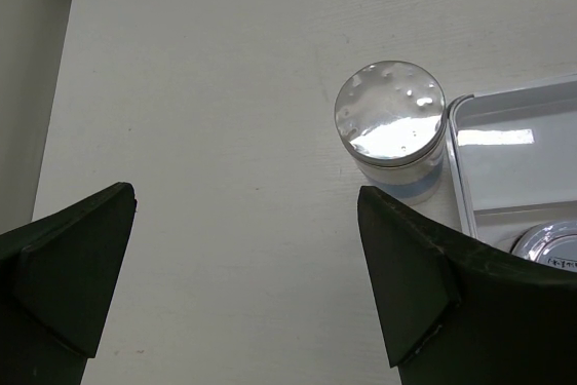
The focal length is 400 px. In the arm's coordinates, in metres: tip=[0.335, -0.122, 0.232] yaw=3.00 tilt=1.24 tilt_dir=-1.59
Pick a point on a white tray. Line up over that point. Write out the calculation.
White tray: pixel (520, 144)
Going straight down, the gripper lands at: (341, 248)
Error right in the picture: about 0.145 m
Error up in the picture: about 0.073 m
Picture right, in the arm's axes = (cos(yaw), sin(yaw)) = (cos(3.00), sin(3.00)) = (-0.990, 0.141)
Picture up, in the arm's axes = (-sin(yaw), cos(yaw)) = (-0.141, -0.990)
Move = error right * picture right + error up * picture up = 0.145 * (-0.990, 0.141) + 0.073 * (-0.141, -0.990) = (-0.154, -0.052) m
Target = tip + move = (0.335, -0.122) + (-0.154, -0.052) = (0.181, -0.174) m
Distance to move = sqrt((-0.154)^2 + (-0.052)^2) = 0.163 m
Lined up before moving (within 0.02 m)? 0.163 >= 0.02, so no
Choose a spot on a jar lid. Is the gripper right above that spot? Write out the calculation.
Jar lid: pixel (390, 116)
Going straight down, the gripper lands at: (341, 248)
Error right in the picture: about 0.054 m
Error up in the picture: about 0.052 m
Picture right, in the arm's axes = (cos(yaw), sin(yaw)) = (cos(3.00), sin(3.00)) = (-0.990, 0.141)
Picture up, in the arm's axes = (-sin(yaw), cos(yaw)) = (-0.141, -0.990)
Move = error right * picture right + error up * picture up = 0.054 * (-0.990, 0.141) + 0.052 * (-0.141, -0.990) = (-0.061, -0.044) m
Target = tip + move = (0.335, -0.122) + (-0.061, -0.044) = (0.274, -0.166) m
Distance to move = sqrt((-0.061)^2 + (-0.044)^2) = 0.075 m
Lined up (within 0.02 m)? 0.075 >= 0.02, so no
